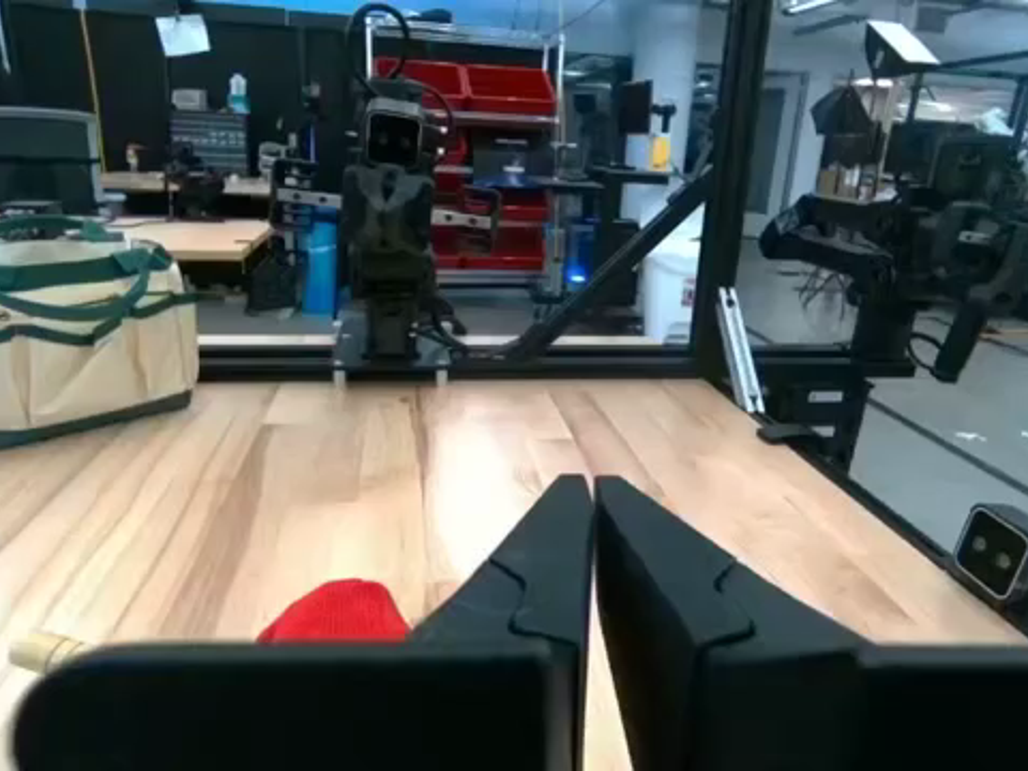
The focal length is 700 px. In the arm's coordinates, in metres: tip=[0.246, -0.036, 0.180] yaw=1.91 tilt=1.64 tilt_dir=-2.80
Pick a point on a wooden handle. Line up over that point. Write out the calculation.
Wooden handle: pixel (41, 649)
Going straight down, the gripper lands: below the picture
Offset right in the picture ≈ -0.217 m
Offset up in the picture ≈ 0.159 m
Picture right, in the arm's axes = (cos(yaw), sin(yaw)) = (cos(1.91), sin(1.91)) = (-0.333, 0.943)
Picture up, in the arm's axes = (-sin(yaw), cos(yaw)) = (-0.943, -0.333)
Move = offset right × picture right + offset up × picture up = -0.217 × (-0.333, 0.943) + 0.159 × (-0.943, -0.333) = (-0.078, -0.258) m
Target = tip + move = (0.246, -0.036) + (-0.078, -0.258) = (0.168, -0.294) m
Length of the move = √((-0.078)² + (-0.258)²) = 0.270 m
Lined up before moving (within 0.02 m)? 0.270 ≥ 0.02, so no
